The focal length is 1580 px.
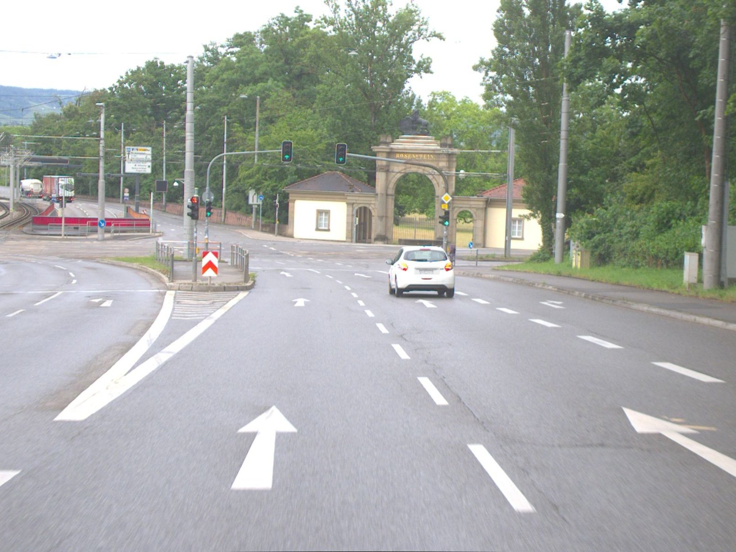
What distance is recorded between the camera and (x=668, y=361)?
19.2 m

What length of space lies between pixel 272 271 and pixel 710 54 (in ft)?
51.1

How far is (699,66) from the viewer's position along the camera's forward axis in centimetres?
5967

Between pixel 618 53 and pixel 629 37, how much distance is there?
6646mm

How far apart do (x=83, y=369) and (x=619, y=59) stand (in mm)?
49683

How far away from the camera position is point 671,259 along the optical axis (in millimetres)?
52804

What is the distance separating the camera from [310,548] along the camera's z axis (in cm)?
770

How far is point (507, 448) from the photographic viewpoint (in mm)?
11397

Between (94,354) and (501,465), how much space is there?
35.0ft

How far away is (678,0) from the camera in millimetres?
57325

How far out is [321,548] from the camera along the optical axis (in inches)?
302

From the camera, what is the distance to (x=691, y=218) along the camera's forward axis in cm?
5470

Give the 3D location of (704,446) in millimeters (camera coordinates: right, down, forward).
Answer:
(2483, 1252, 11662)

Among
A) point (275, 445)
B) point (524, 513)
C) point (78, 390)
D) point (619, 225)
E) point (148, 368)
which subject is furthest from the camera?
point (619, 225)

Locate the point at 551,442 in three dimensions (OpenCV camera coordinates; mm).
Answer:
(1362, 1231, 11724)

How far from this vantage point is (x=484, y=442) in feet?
38.4

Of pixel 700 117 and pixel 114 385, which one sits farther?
pixel 700 117

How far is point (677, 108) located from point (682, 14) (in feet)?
55.6

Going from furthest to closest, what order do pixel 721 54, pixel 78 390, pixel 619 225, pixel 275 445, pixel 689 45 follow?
pixel 619 225, pixel 689 45, pixel 721 54, pixel 78 390, pixel 275 445

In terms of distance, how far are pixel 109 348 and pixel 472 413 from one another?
28.6 ft

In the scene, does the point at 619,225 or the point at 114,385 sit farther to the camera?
the point at 619,225

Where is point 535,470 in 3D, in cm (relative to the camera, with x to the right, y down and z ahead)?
(109, 126, 1029)
